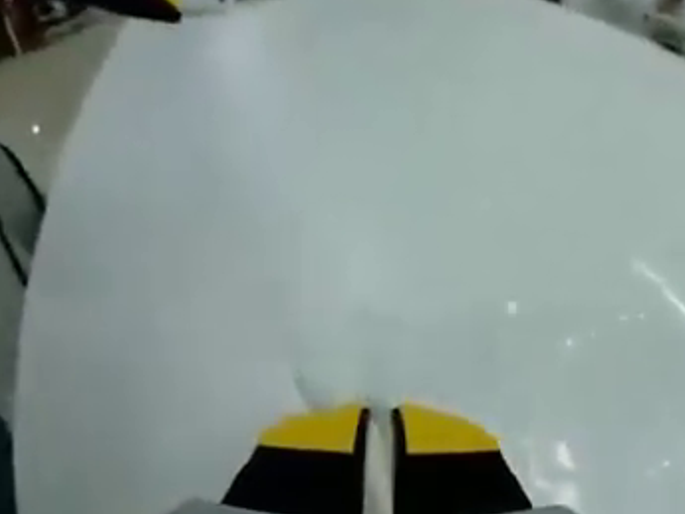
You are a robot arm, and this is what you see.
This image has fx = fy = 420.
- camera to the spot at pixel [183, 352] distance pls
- Approx. 7.2 in
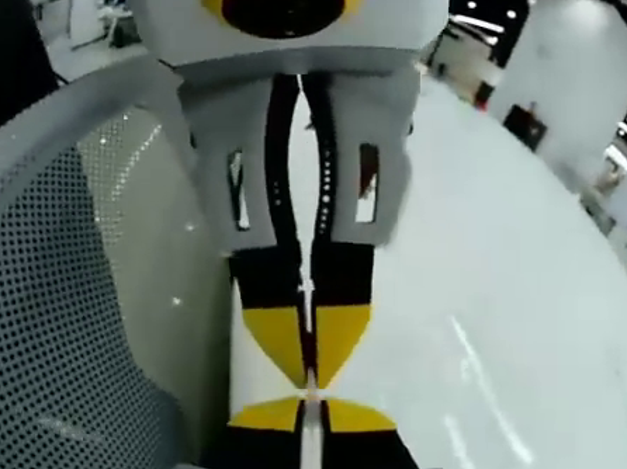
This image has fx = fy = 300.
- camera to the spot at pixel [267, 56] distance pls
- Approx. 2.7 in
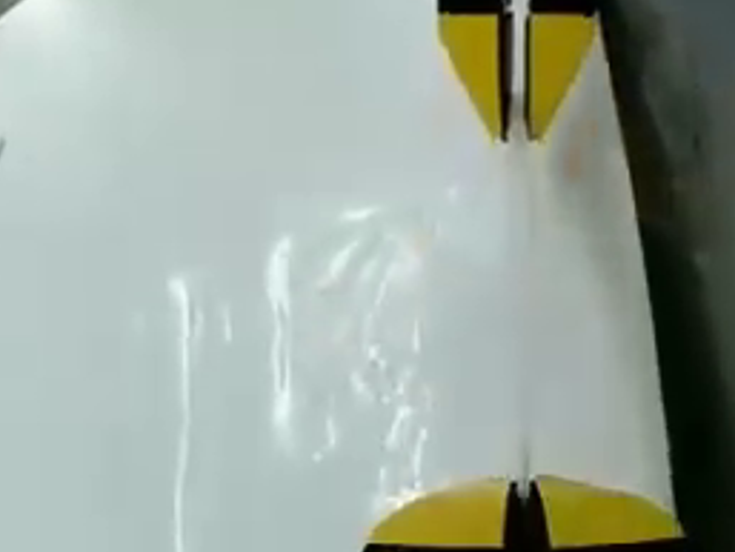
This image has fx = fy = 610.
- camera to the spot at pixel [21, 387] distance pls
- Approx. 13.5 in
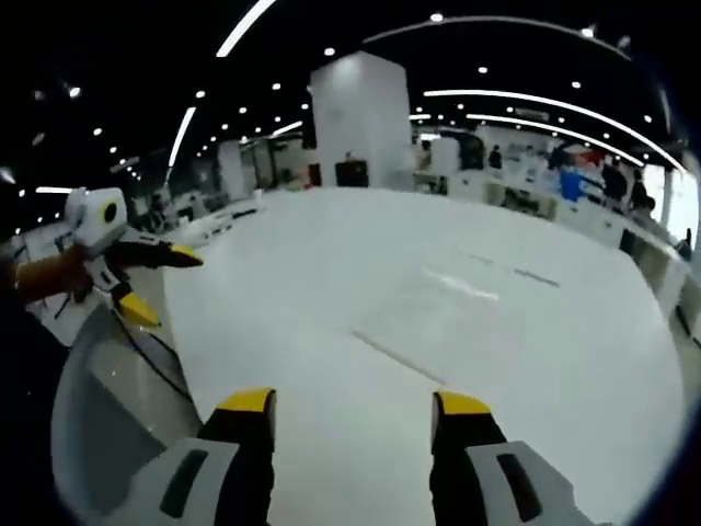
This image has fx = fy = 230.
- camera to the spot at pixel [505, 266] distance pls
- Approx. 17.2 in
